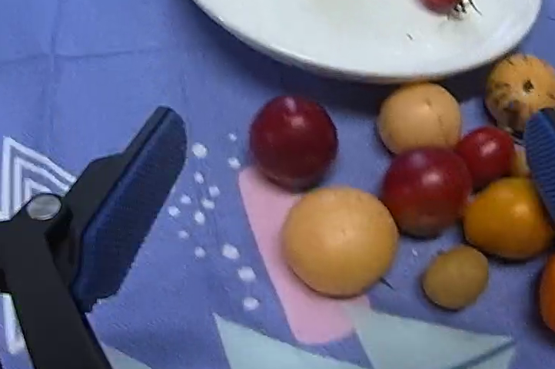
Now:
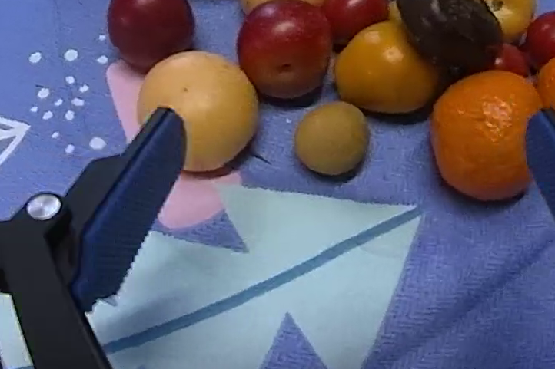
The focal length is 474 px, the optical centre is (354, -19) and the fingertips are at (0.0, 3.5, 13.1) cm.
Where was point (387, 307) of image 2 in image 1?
out of view
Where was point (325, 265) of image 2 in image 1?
out of view
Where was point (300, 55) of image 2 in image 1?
[443, 206]
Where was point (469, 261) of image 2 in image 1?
out of view
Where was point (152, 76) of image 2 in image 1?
[303, 206]
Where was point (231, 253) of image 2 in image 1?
out of view
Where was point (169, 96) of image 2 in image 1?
[318, 226]
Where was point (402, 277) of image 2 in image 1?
out of view
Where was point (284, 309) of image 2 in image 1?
out of view
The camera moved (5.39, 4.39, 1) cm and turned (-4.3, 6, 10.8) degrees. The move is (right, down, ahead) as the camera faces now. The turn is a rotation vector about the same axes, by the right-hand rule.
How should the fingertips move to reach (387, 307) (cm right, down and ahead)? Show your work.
Same point in image 1: out of view, so can't triangulate
Depth by eye: about 12.2 cm
Right of the camera: about 1.0 cm
Down from the camera: about 10.2 cm
From the fingertips = (right, down, depth) - fingertips = (1.0, 10.2, 12.2) - (0.0, 3.5, 13.1) = (1.0, 6.7, -0.9) cm
Between the fingers? no
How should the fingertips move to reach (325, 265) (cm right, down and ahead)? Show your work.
Same point in image 1: out of view, so can't triangulate
Depth by eye: about 13.3 cm
Right of the camera: about -0.9 cm
Down from the camera: about 9.2 cm
From the fingertips = (right, down, depth) - fingertips = (-0.9, 9.2, 13.3) - (0.0, 3.5, 13.1) = (-0.9, 5.7, 0.2) cm
Between the fingers? no
